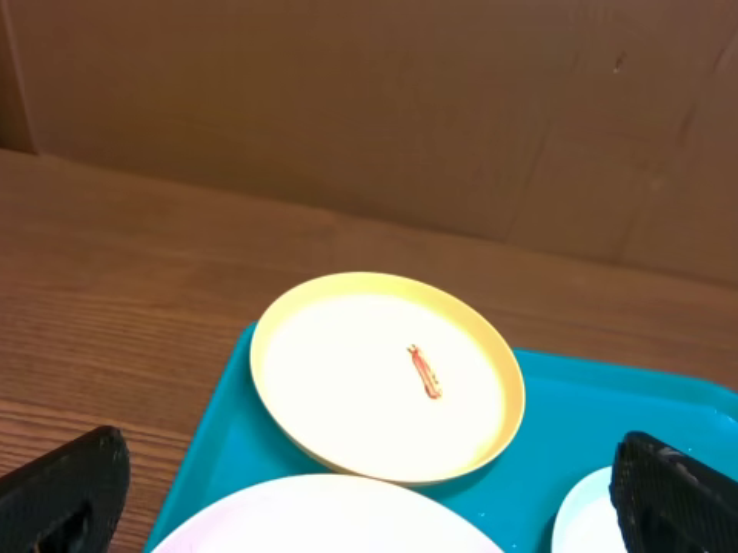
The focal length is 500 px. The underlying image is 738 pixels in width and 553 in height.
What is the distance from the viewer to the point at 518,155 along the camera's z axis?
1.844 ft

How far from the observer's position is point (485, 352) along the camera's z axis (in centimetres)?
37.2

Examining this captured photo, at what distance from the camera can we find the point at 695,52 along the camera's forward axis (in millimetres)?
493

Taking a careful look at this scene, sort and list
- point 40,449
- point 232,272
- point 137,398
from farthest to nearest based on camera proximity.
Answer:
point 232,272 → point 137,398 → point 40,449

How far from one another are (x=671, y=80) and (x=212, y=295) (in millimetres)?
500

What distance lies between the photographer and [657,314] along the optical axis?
521 mm

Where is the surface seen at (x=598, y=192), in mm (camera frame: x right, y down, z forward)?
(267, -97, 577)

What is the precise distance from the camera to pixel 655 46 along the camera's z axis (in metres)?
0.492

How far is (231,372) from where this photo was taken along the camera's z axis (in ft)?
1.049

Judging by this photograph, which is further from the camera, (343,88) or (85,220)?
(343,88)

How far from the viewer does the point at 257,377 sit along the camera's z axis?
0.308m

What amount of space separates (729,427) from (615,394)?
0.283ft

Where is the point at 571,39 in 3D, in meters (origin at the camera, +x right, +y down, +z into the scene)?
(0.201, -0.237, 0.494)

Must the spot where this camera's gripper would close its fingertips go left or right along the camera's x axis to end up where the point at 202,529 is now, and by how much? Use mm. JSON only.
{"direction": "left", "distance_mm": 74}

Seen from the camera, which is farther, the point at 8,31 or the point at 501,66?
the point at 8,31

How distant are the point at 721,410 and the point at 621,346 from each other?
9.1 cm

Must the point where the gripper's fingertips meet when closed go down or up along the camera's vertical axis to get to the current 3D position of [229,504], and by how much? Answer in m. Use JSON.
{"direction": "down", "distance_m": 0.074}

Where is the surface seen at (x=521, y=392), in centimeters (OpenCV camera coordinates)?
(10.2, 7.8, 33.4)

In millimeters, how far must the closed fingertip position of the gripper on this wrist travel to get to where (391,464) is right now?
213

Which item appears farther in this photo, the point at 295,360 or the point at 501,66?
the point at 501,66

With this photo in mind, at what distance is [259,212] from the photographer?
22.48 inches

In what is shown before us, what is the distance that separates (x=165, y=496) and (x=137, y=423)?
0.180ft

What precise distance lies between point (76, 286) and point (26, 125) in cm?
40.9

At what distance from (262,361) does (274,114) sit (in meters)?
0.354

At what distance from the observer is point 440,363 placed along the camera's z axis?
372mm

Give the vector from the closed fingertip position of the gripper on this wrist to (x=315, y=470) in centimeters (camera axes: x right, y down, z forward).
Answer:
(-3.0, 7.8, 19.1)

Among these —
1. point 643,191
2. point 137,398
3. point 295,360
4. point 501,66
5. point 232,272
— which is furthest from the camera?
point 643,191
